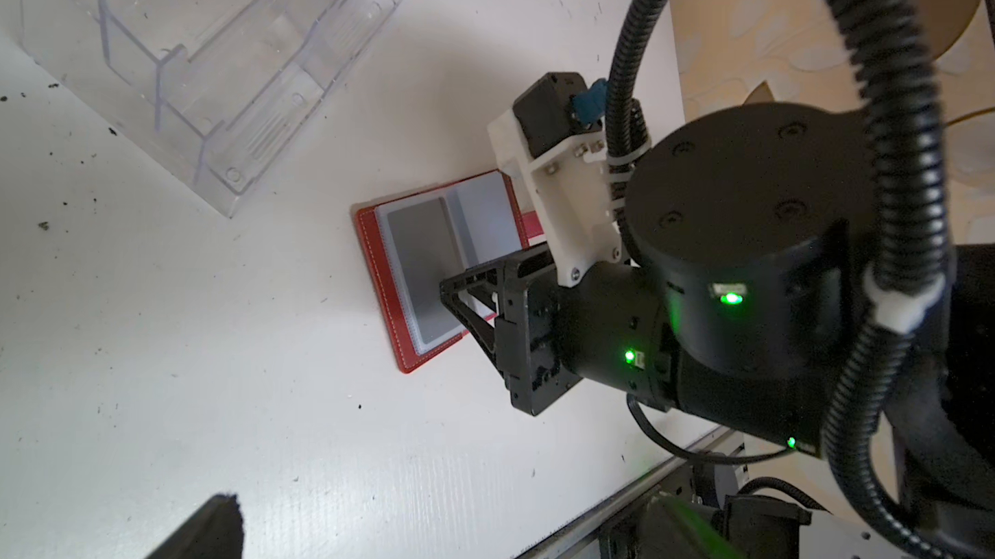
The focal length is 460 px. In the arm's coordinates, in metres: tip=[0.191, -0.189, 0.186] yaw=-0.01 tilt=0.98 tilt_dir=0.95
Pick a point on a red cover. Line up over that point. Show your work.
Red cover: pixel (368, 226)
Going straight down, the gripper lands at: (214, 454)
Offset right in the image ≈ 0.072 m
Offset up in the image ≈ 0.123 m
Image right, in the arm's axes = (cos(yaw), sin(yaw)) = (cos(-0.01), sin(-0.01)) = (1.000, -0.010)
Image up, in the arm's axes = (-sin(yaw), cos(yaw)) = (0.010, 1.000)
Move = offset right × image right + offset up × image up = 0.072 × (1.000, -0.010) + 0.123 × (0.010, 1.000) = (0.073, 0.122) m
Target = tip + move = (0.191, -0.189) + (0.073, 0.122) = (0.264, -0.067) m
Length of the move = √(0.073² + 0.122²) = 0.142 m
Lined up before the move (within 0.02 m)? 0.142 ≥ 0.02, so no
